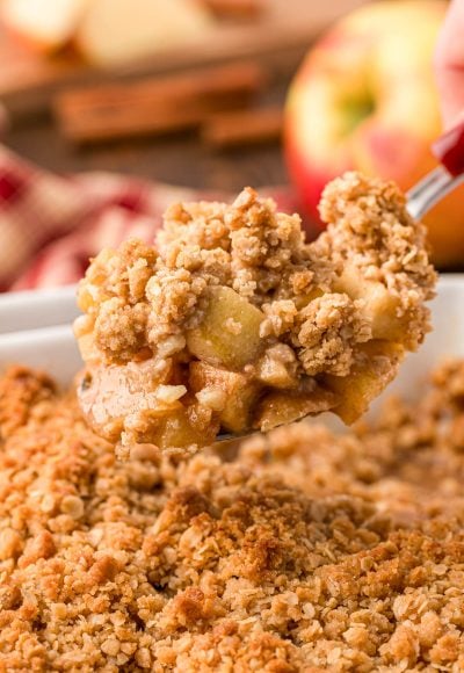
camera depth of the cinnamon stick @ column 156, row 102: 27 in
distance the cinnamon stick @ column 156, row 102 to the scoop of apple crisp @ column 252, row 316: 12 in
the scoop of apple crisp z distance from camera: 16 in
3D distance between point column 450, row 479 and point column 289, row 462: 2 in
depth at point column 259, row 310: 16 in
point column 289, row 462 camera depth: 19 in
